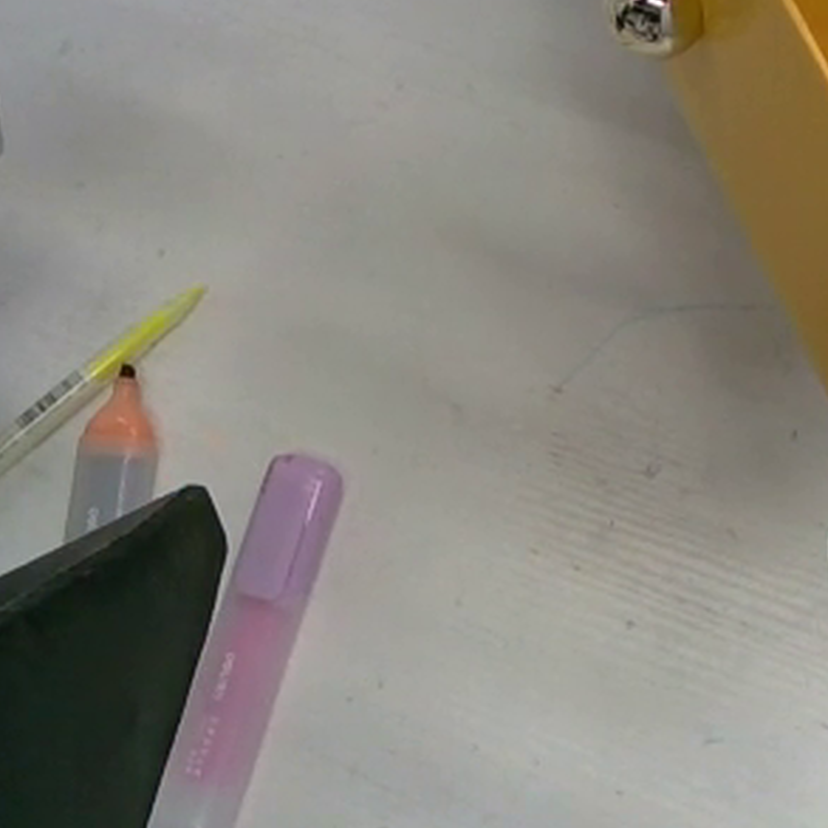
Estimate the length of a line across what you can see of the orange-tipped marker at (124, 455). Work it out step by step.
True size ≈ 2.3 cm
Edge pixels: (80, 449), (156, 460)
Size in pixels = √((156 − 80)² + (460 − 449)²) = 77 px
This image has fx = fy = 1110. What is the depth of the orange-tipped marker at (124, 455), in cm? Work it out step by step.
Depth = focal length × true size ÷ size in pixels = 1110 × 2.3 ÷ 77 = 33.2 cm
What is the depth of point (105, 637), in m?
0.115
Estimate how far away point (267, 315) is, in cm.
36.8
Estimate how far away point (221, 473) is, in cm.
35.4
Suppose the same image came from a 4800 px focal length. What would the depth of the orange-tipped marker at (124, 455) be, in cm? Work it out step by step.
Depth = focal length × true size ÷ size in pixels = 4800 × 2.3 ÷ 77 = 143.4 cm
